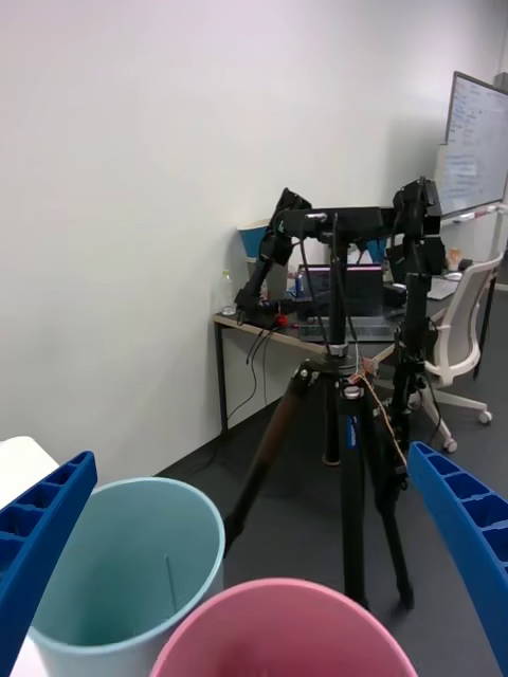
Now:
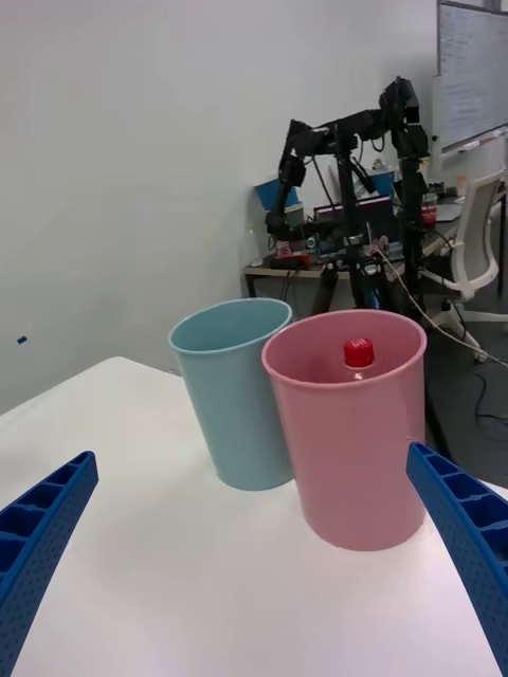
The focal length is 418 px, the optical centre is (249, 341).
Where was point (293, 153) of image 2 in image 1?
[281, 229]
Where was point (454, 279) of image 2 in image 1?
[435, 362]
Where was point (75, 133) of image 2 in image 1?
[37, 145]
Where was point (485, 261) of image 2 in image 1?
[468, 345]
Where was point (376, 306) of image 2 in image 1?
[351, 437]
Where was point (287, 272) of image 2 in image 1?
[260, 330]
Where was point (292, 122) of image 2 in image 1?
[285, 191]
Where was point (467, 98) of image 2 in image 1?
[468, 171]
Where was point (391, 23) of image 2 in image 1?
[405, 84]
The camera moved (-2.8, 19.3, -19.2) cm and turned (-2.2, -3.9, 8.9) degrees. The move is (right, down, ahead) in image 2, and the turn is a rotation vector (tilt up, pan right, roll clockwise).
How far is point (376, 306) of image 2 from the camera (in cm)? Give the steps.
Same point in image 1: (351, 437)
Lens distortion: small
With the camera's turn undone = (351, 437) rotated by (2.2, 3.9, -8.9) degrees = (393, 403)
Parallax in y = 403 − 306 = 97 px
Pixels from centre = 403 − 341 = 62 px
Depth = (focal length × move down − pixels from centre × move ahead) ÷ parallax = (418 × 19.3 − 62 × (-19.2)) ÷ 97 = (8067.4 − (-1190.4)) ÷ 97 = 9257.8 ÷ 97 = 95.4 cm
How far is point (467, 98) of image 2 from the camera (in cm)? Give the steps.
Same point in image 1: (468, 171)
Lens distortion: too large to triangulate
Estimated depth ≈ 314.3 cm
